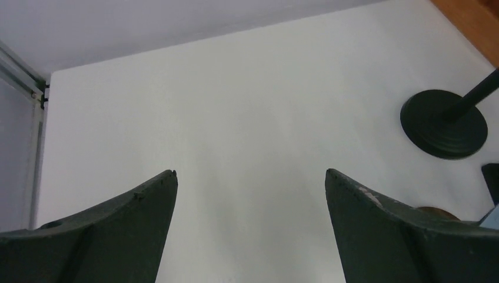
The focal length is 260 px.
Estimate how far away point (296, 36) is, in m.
0.457
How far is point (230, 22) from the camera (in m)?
0.459
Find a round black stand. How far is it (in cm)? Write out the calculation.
Location: (442, 120)
Edges: (448, 91), (468, 156)
Apparent span = √((468 − 448)² + (156 − 91)²) = 68 px
Actual span ≈ 9.9 cm
Depth = focal length × actual span ÷ apparent span = 260 × 9.9 ÷ 68 = 37.9 cm
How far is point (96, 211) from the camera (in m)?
0.086
